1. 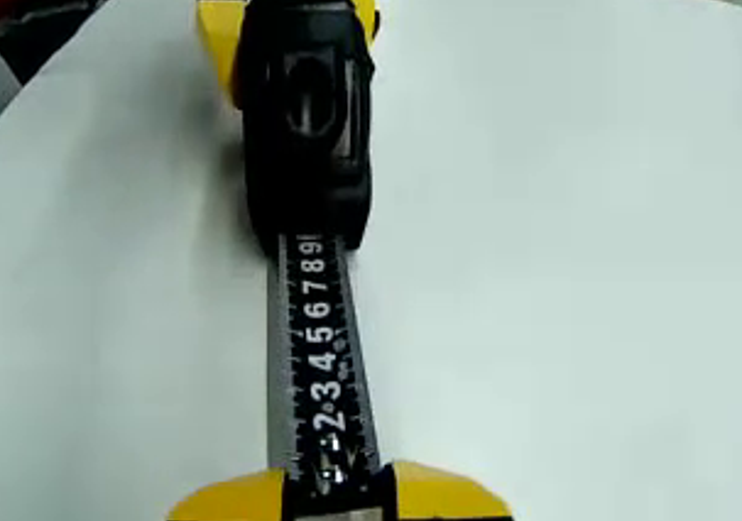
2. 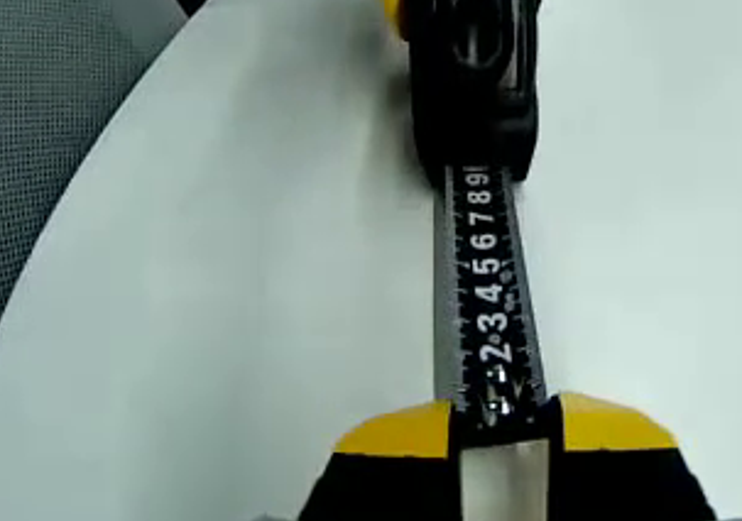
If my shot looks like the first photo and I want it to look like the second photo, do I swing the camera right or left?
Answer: Left.
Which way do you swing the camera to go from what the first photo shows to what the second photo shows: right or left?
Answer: Left.
